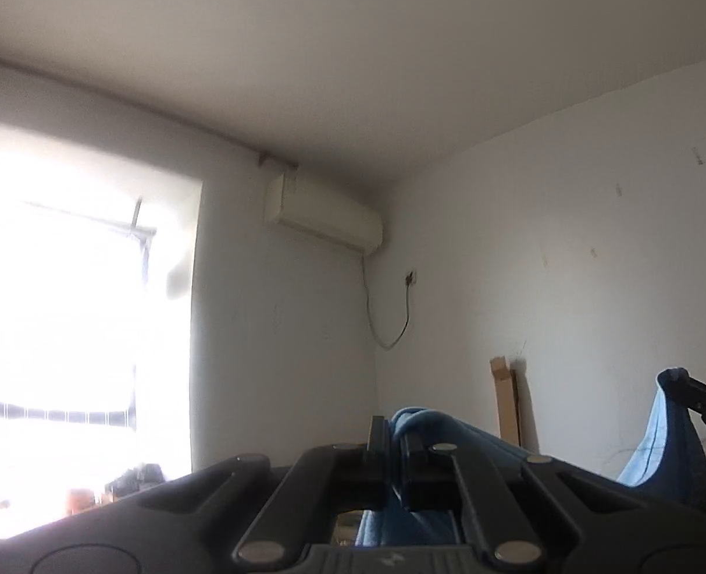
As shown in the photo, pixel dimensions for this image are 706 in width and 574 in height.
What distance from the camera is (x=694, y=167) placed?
1479 mm

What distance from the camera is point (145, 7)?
59.98 inches

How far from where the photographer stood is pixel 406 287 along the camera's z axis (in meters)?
2.717

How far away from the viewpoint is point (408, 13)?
167.3 centimetres

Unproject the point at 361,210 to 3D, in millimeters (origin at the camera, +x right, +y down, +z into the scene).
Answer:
(52, -511, 2870)

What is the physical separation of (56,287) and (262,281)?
126.9 centimetres

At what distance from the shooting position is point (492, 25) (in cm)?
168.0

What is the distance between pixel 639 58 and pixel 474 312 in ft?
5.513

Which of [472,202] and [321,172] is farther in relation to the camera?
[321,172]

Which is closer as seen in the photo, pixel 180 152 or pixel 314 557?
pixel 314 557

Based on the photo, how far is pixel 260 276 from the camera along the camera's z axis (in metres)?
2.467

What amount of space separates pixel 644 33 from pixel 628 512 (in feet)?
7.575

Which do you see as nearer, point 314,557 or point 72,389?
point 314,557

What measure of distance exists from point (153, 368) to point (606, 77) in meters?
3.051

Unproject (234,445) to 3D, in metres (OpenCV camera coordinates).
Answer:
(-0.609, 0.781, 2.025)

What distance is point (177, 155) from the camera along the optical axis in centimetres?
225.7

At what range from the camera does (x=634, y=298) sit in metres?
1.630

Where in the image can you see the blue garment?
(673,439)
